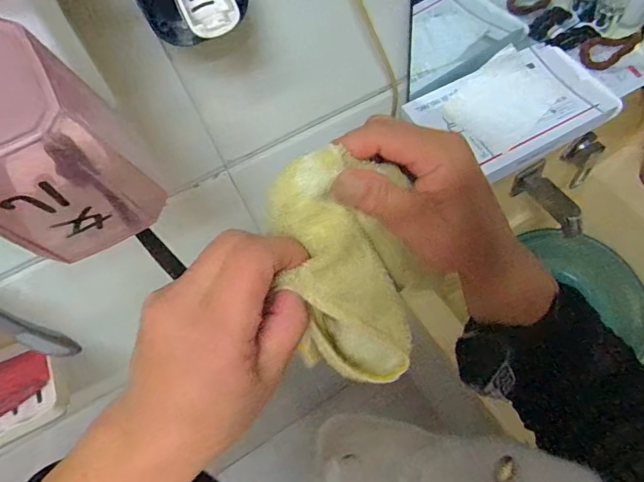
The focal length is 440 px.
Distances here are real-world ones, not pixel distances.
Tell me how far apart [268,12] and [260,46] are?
28 mm

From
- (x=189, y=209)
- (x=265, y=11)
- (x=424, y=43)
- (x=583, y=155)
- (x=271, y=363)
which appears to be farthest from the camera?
(x=583, y=155)

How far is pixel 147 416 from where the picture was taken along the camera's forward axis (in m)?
0.21

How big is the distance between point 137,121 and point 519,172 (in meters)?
0.58

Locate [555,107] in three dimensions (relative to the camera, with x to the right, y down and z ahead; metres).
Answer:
(0.255, -0.146, 0.455)

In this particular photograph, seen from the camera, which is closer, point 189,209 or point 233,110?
point 233,110

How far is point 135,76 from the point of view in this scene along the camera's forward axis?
330 millimetres

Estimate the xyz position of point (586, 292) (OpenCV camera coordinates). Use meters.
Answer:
(0.524, 0.101, 0.833)

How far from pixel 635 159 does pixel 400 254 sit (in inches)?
32.54

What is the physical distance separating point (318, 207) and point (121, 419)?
133mm

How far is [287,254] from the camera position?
0.21m

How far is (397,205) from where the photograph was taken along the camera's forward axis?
0.751 feet

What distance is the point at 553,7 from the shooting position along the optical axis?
54.9 centimetres

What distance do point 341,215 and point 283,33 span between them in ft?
0.72

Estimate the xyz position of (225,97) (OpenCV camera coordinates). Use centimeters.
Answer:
(-8.1, -12.4, 38.8)

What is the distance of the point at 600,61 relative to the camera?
0.49 meters

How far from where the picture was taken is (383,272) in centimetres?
23.4

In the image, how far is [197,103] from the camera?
37.7cm

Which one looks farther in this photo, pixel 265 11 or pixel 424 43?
pixel 424 43

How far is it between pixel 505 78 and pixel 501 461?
393 mm

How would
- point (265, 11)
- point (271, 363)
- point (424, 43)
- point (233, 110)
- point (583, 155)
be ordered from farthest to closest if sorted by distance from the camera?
point (583, 155) → point (424, 43) → point (233, 110) → point (265, 11) → point (271, 363)

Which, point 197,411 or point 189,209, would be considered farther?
point 189,209

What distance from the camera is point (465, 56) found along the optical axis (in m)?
0.49
